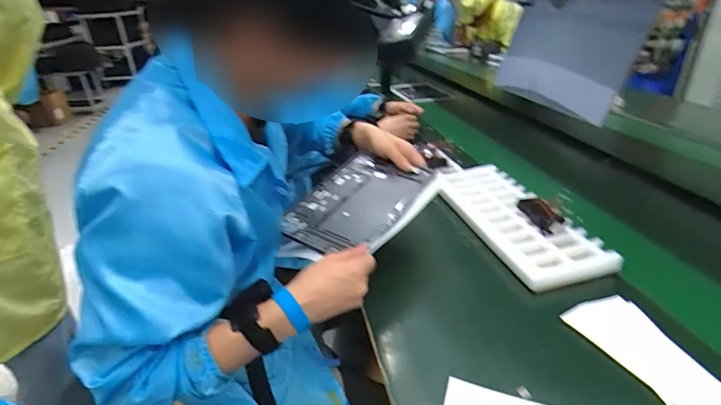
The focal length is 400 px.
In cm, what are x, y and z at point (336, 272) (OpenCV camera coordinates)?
(-3.0, 8.9, 50.3)

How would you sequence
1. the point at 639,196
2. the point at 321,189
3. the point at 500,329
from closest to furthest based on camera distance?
the point at 500,329 → the point at 321,189 → the point at 639,196

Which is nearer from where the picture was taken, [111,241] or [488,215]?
[111,241]

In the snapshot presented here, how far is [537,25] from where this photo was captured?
3.602 ft

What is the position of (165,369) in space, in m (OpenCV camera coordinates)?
(-0.214, 0.183, 0.436)

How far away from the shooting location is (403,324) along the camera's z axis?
0.56 meters

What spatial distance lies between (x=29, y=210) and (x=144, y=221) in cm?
51.1

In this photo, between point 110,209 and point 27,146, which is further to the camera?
point 27,146

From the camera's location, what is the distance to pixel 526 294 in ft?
1.93

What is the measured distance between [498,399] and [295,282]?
0.27 metres

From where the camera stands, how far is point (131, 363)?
42.9cm

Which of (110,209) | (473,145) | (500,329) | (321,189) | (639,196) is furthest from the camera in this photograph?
(473,145)

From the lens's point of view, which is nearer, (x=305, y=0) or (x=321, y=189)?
(x=305, y=0)

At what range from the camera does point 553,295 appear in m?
0.58

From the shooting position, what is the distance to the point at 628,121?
4.221 feet

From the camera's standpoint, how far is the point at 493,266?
0.64 m

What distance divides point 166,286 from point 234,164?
6.15 inches

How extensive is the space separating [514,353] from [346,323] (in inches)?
23.86

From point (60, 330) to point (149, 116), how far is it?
2.381 ft

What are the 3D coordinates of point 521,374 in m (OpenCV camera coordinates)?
(0.189, 0.202, 0.468)

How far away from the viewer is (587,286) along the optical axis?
1.907 feet

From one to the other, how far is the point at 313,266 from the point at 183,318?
0.16m

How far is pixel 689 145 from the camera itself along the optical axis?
125.2cm
